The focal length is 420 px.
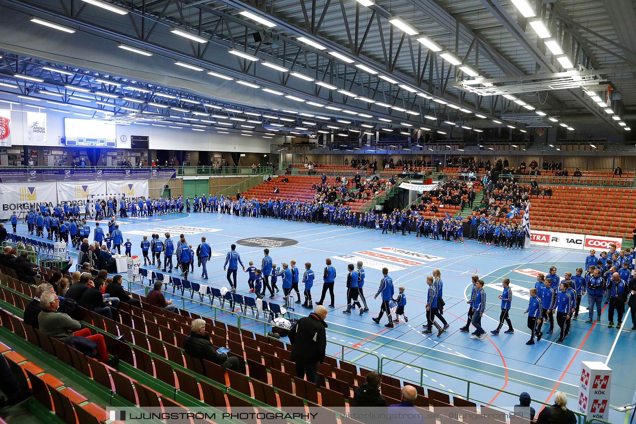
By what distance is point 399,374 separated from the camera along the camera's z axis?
942 cm

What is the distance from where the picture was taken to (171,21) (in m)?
16.3

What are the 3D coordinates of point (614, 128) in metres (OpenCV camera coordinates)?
(26.06, -7.31, 36.69)

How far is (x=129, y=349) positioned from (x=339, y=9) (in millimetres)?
12860

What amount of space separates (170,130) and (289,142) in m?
19.1

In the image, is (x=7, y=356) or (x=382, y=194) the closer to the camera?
(x=7, y=356)

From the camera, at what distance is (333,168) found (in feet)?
179

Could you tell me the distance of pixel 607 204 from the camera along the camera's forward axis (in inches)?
1180

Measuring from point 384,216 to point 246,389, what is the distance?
1117 inches

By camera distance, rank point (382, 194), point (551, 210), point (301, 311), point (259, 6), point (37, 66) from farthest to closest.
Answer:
point (382, 194) > point (551, 210) > point (37, 66) > point (301, 311) > point (259, 6)

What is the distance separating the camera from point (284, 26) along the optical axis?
1196cm

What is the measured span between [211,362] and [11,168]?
37.4 m

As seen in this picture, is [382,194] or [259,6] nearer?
[259,6]

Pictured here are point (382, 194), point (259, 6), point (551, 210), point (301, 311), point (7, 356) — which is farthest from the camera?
point (382, 194)

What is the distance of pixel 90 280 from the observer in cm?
928

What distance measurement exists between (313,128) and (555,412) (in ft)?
149

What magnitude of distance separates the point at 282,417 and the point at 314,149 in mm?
53274

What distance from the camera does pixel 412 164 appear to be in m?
50.2

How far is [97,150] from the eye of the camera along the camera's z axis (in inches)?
1777

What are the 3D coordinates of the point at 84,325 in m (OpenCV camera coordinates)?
(-4.47, 2.18, 7.98)

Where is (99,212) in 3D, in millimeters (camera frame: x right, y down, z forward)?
(-19219, 16, 36719)

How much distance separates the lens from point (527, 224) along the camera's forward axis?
86.5 ft

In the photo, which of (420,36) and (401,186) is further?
(401,186)
